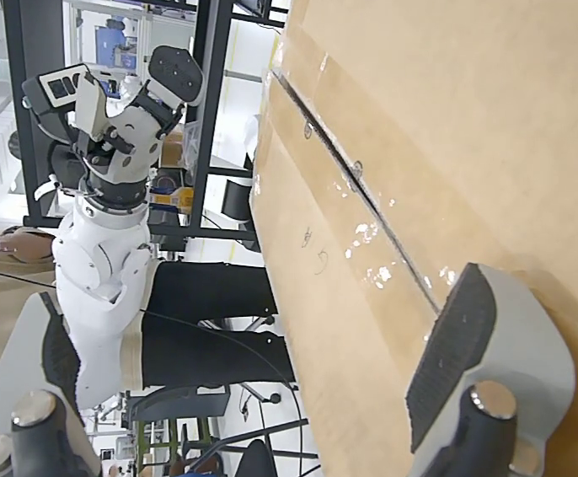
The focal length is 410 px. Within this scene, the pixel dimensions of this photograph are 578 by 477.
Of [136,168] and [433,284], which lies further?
[136,168]

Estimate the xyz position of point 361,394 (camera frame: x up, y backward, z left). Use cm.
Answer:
(-6.4, -16.4, -2.9)

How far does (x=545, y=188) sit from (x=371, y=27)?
11.0 centimetres

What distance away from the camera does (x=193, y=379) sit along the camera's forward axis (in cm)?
96.4

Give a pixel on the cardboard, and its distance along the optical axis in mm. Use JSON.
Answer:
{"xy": [545, 101], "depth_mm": 93}

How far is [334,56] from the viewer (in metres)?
0.197

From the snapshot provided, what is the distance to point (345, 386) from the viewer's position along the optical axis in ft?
0.571

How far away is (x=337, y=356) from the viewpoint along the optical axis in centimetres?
18.3

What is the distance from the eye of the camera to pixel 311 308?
0.694ft

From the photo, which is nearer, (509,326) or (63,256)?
(509,326)

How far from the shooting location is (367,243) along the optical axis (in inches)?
6.45

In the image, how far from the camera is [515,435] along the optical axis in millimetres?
69

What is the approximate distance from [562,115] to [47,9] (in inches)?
35.32

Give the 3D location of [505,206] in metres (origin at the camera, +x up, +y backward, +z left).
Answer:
(0.007, -0.102, -0.054)

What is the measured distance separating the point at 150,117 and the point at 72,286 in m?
0.234

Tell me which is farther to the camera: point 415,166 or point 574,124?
point 415,166

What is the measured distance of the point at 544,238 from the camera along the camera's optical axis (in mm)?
91

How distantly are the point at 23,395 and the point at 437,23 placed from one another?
0.498ft
